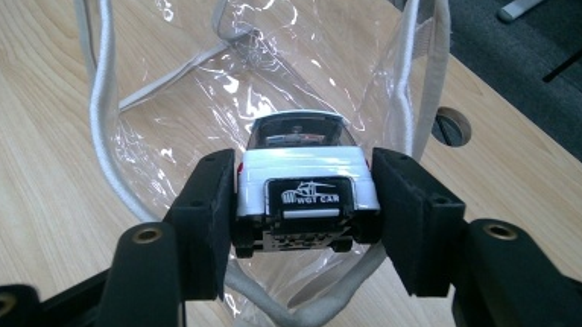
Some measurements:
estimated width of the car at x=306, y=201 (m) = 0.04
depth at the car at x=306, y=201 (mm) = 90
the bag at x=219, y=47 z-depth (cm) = 36
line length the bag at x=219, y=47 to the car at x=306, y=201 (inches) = 12
